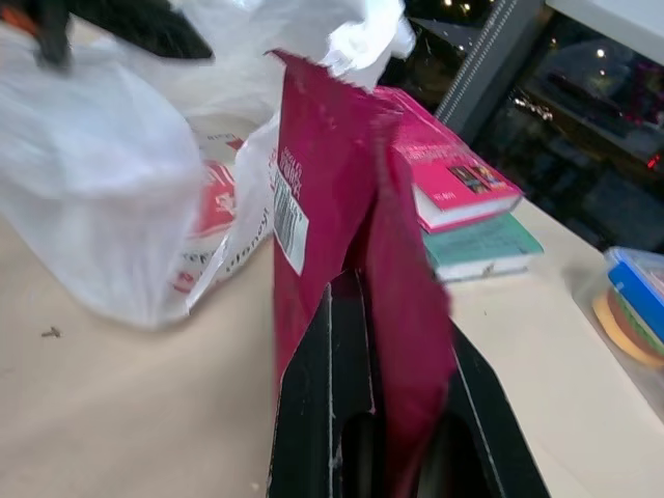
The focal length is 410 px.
The range from the camera to point (568, 315) is 41.3cm.
Out of point (129, 334) and point (660, 431), the one further from the camera is point (660, 431).
The 3D distance between point (129, 334) and point (568, 315) comes to 40.3cm.
